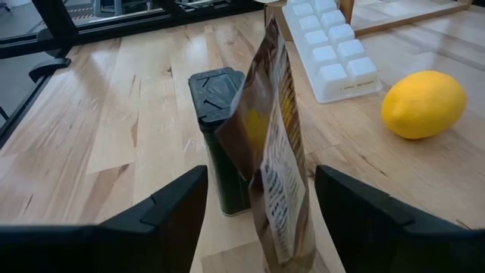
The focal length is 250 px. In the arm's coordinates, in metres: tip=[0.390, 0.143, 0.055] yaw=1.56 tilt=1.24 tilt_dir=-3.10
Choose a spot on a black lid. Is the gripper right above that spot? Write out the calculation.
Black lid: at (214, 84)
Going straight down, the gripper lands at: (274, 247)
Error right in the image ~ -0.025 m
Error up in the image ~ 0.059 m
Image right, in the arm's axes = (cos(yaw), sin(yaw)) = (cos(1.56), sin(1.56)) = (0.011, 1.000)
Image up, in the arm's axes = (-sin(yaw), cos(yaw)) = (-1.000, 0.011)
Move = error right * image right + error up * image up = -0.025 * (0.011, 1.000) + 0.059 * (-1.000, 0.011) = (-0.059, -0.024) m
Goal = tip + move = (0.390, 0.143) + (-0.059, -0.024) = (0.331, 0.119) m
Length of the move = sqrt((-0.059)**2 + (-0.024)**2) = 0.064 m
Lined up (within 0.02 m)? 0.064 >= 0.02, so no
